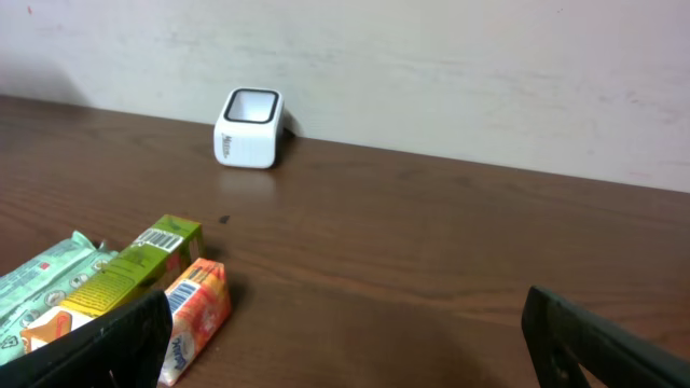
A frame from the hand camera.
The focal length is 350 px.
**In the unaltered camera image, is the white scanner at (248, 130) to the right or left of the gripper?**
left

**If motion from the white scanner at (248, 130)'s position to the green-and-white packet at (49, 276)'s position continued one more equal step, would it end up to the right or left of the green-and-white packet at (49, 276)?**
left

